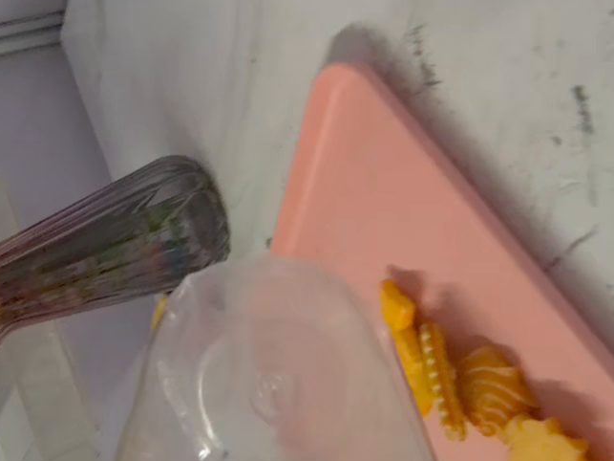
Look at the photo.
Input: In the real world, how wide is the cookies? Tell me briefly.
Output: Somewhere near 2.9 cm.
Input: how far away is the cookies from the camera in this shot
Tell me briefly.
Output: Around 27.5 cm.
